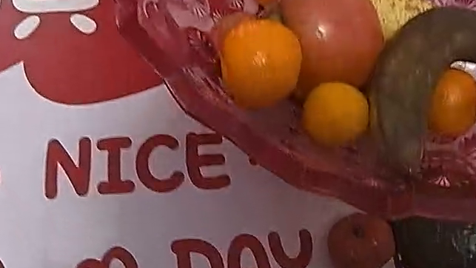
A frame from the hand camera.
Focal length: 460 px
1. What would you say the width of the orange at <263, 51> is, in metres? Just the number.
0.036
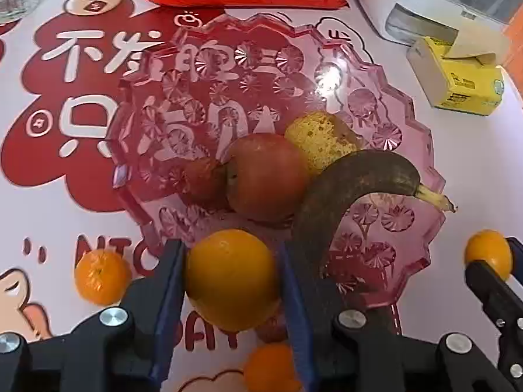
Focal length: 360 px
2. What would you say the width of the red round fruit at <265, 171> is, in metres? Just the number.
0.060
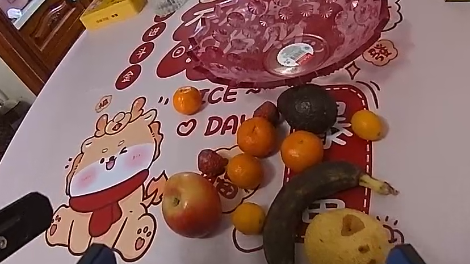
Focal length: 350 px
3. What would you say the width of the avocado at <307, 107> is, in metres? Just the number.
0.055
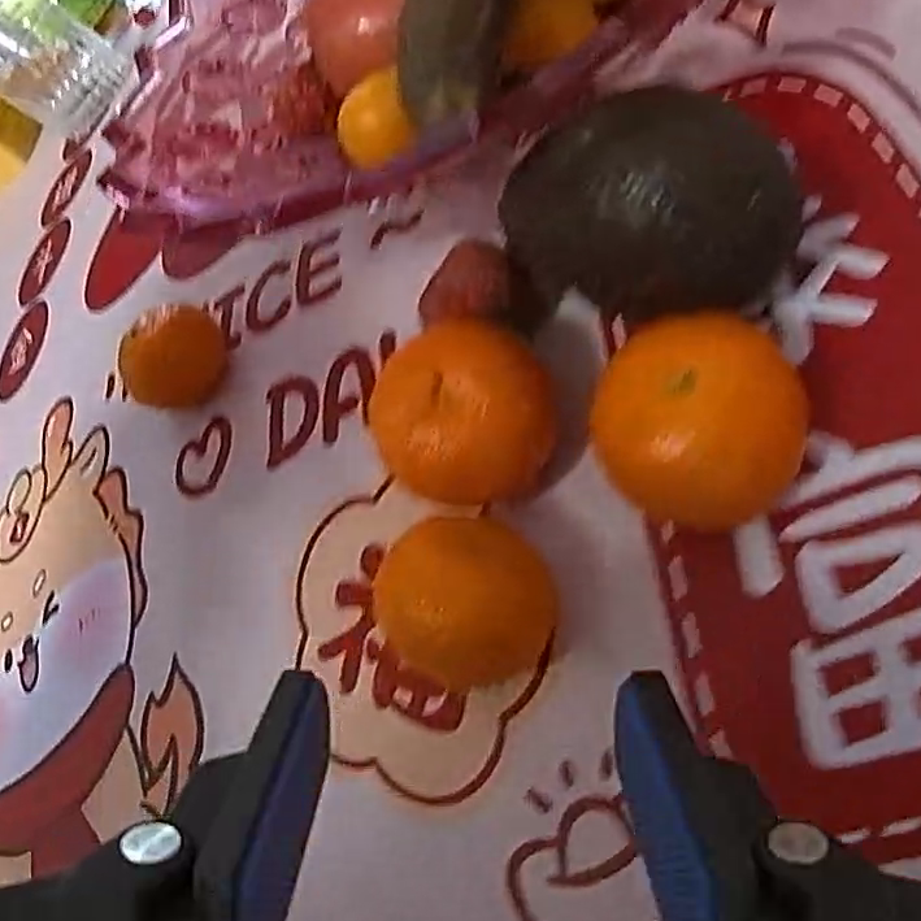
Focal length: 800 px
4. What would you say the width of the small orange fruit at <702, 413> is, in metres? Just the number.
0.044
